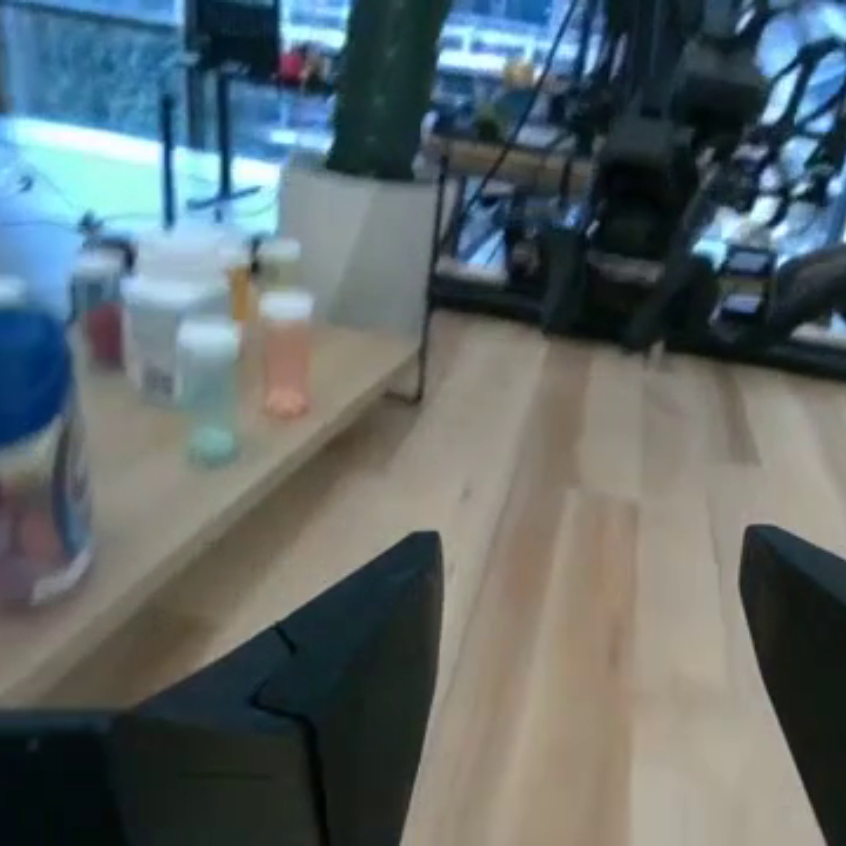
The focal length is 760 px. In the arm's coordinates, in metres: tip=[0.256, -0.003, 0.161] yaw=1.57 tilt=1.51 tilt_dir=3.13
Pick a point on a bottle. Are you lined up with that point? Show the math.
Bottle: at (210, 341)
Spot straight below the gripper: below the picture
Error right in the picture ≈ -0.137 m
Error up in the picture ≈ 0.223 m
Picture right, in the arm's axes = (cos(yaw), sin(yaw)) = (cos(1.57), sin(1.57)) = (0.001, 1.000)
Picture up, in the arm's axes = (-sin(yaw), cos(yaw)) = (-1.000, 0.001)
Move = error right · picture right + error up · picture up = -0.137 · (0.001, 1.000) + 0.223 · (-1.000, 0.001) = (-0.223, -0.137) m
Target = tip + move = (0.256, -0.003) + (-0.223, -0.137) = (0.033, -0.140) m
Distance to move = √((-0.223)² + (-0.137)²) = 0.262 m
Lined up (within 0.02 m)? 0.262 ≥ 0.02, so no
